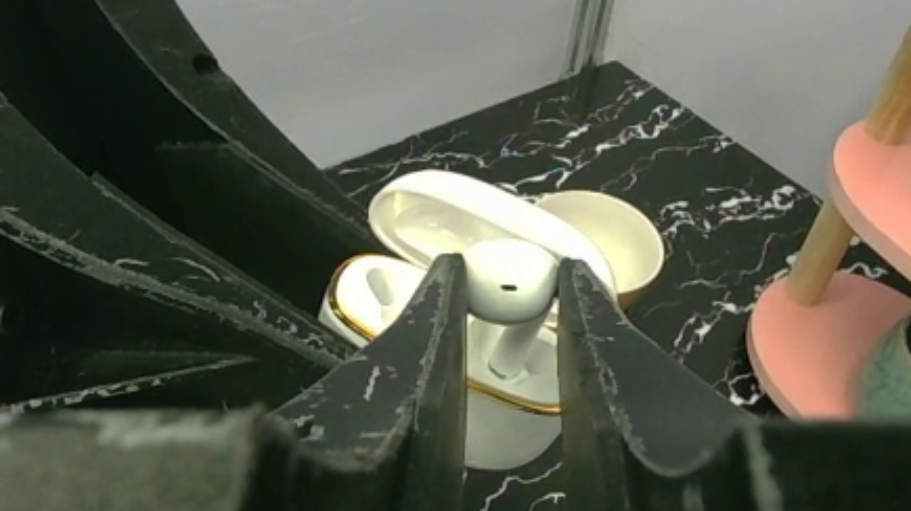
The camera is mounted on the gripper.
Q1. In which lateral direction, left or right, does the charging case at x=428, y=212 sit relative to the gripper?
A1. left

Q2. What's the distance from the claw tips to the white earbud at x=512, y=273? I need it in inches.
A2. 0.3

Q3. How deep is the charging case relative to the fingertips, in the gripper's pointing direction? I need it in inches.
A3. 0.7

